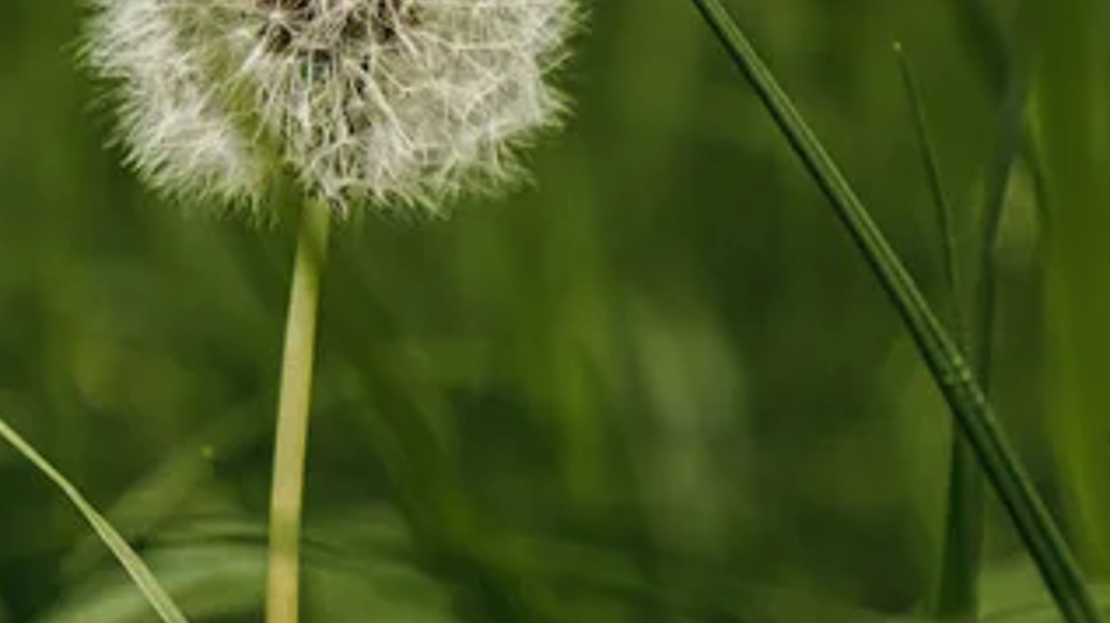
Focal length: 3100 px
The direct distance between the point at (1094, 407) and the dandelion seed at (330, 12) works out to 8 cm.
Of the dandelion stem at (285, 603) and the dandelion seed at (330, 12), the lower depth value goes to the dandelion stem.
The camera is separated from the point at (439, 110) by 31 cm.
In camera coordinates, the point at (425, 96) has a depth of 31 cm.
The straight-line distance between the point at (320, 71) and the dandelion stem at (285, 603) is 6 cm.
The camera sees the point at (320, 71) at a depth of 30 cm.
